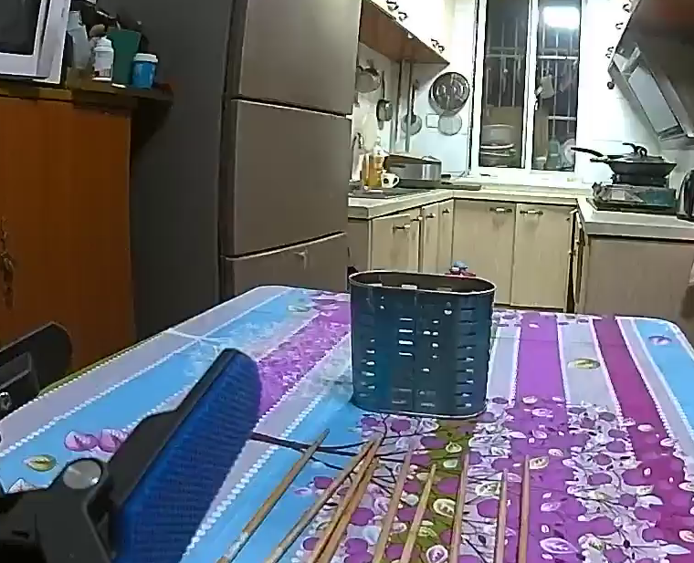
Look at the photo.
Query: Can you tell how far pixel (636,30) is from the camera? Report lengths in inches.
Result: ~82.5 inches
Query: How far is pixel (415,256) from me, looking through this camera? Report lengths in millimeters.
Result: ~2698 millimeters
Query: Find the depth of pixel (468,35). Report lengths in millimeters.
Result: ~3603 millimeters
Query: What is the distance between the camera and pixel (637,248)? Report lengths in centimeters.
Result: ~173.7 centimeters
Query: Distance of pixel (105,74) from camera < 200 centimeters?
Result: yes
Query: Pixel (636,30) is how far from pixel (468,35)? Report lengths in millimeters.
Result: ~1688 millimeters
